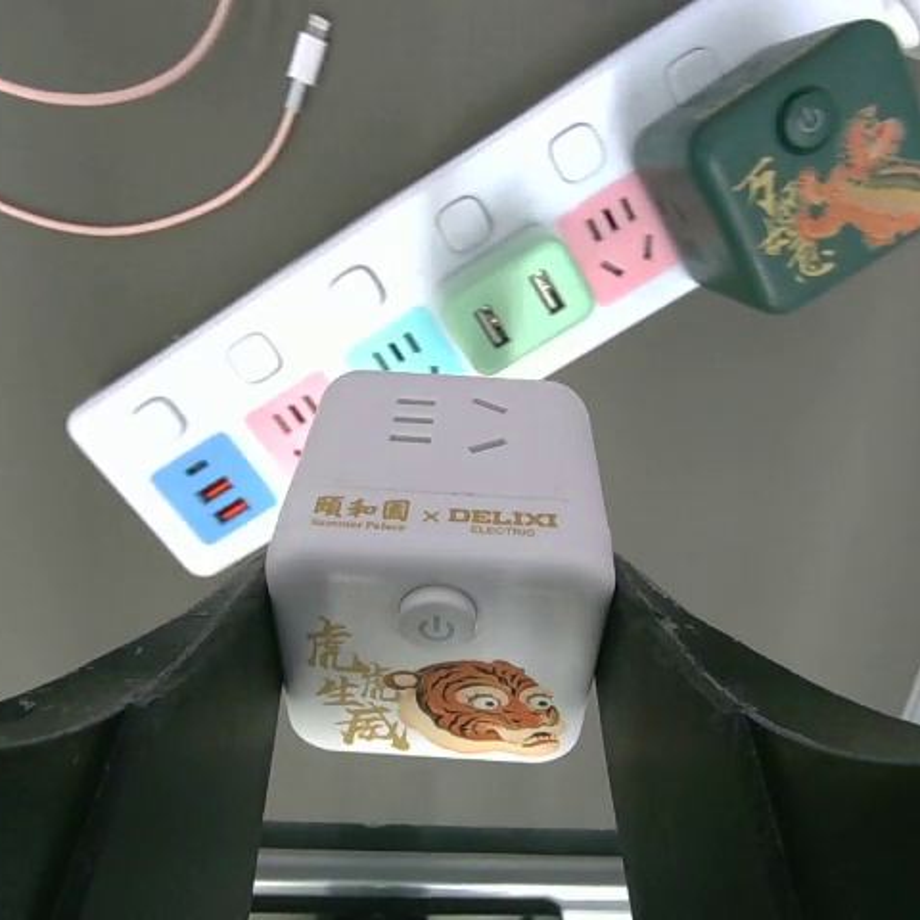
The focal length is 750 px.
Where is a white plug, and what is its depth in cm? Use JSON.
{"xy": [443, 570], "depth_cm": 11.4}
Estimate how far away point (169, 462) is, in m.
0.268
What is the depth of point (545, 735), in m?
0.132
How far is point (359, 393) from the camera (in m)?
0.147
